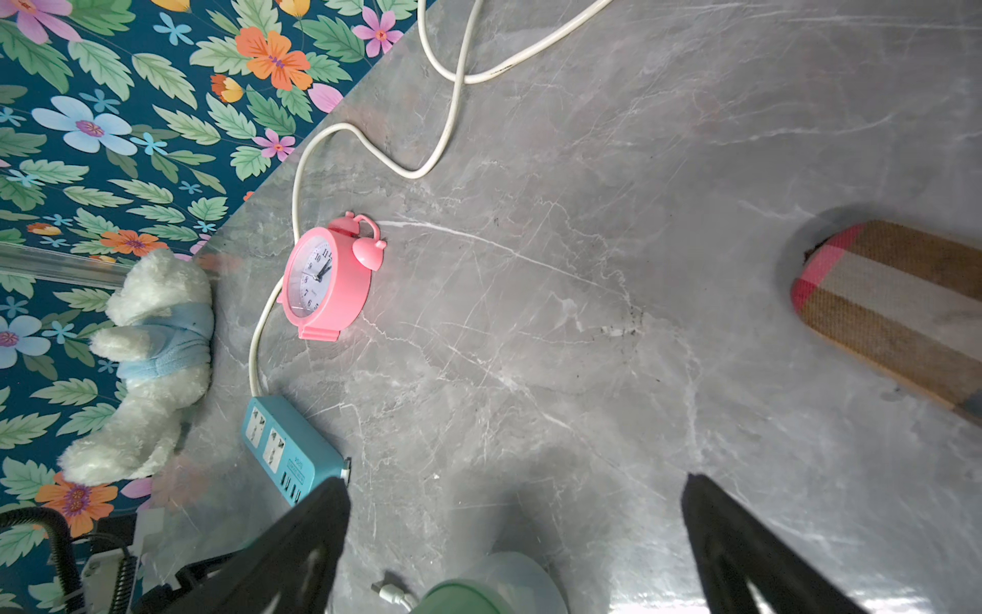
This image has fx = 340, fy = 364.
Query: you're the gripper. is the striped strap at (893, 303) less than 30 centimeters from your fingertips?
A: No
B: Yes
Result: B
